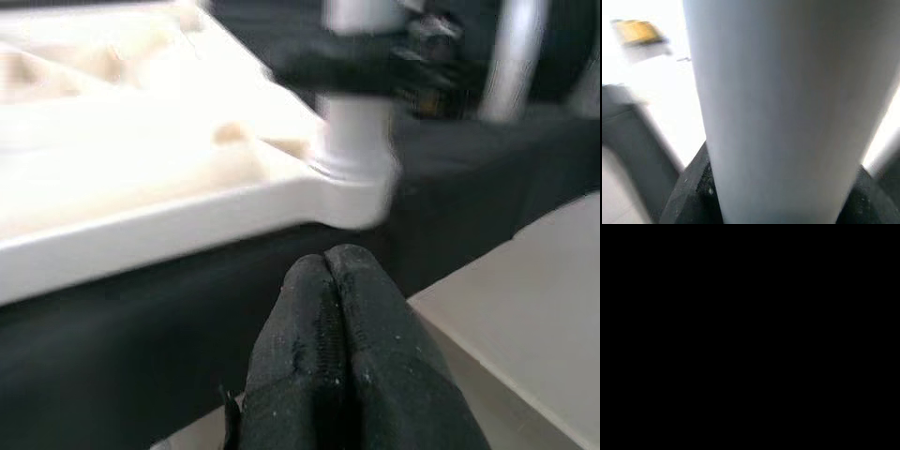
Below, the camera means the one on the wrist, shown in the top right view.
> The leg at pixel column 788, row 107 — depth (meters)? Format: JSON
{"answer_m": 0.043}
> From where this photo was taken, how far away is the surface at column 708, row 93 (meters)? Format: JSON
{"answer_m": 0.050}
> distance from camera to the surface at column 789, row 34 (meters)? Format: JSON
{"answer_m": 0.036}
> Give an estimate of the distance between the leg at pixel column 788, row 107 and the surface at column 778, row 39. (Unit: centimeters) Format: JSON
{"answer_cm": 1.5}
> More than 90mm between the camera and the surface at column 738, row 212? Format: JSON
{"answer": false}
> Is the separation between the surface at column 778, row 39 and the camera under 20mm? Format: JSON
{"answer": false}
